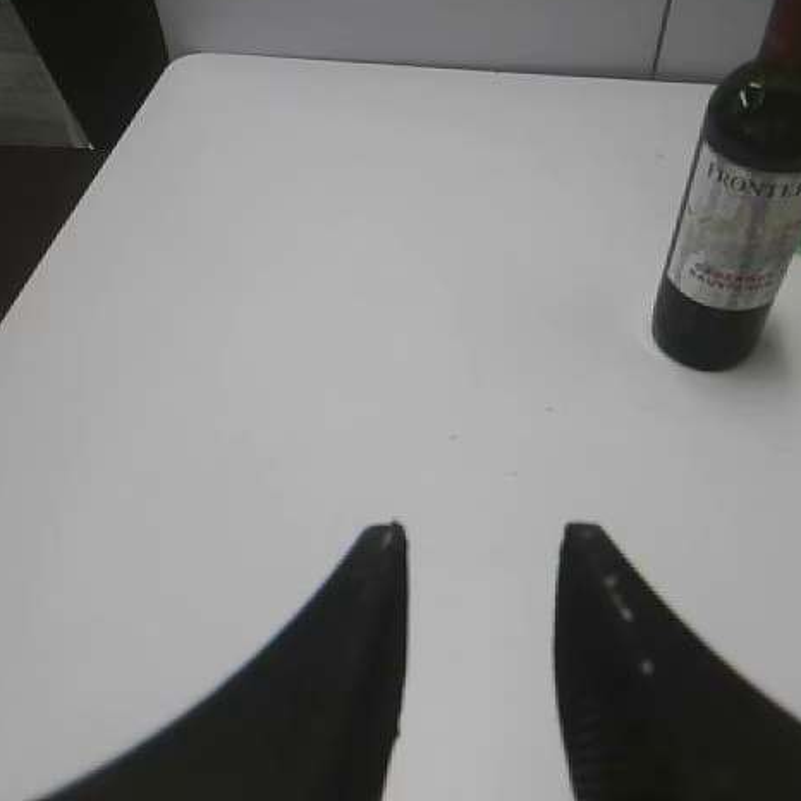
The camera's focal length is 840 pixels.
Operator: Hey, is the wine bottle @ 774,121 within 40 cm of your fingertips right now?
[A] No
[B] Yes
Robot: [B]
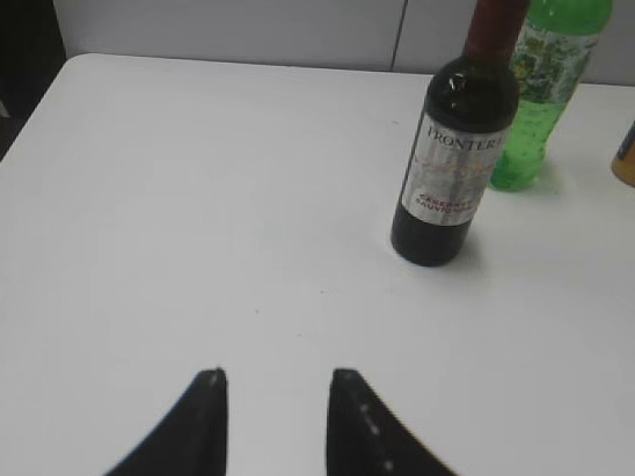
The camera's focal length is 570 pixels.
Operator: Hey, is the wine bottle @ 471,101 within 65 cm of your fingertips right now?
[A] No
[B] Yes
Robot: [B]
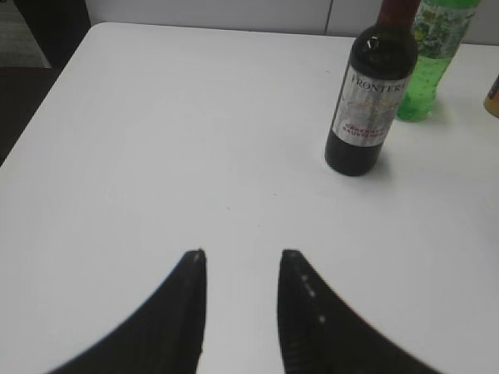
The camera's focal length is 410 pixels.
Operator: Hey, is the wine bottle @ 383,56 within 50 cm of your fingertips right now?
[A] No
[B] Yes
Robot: [B]
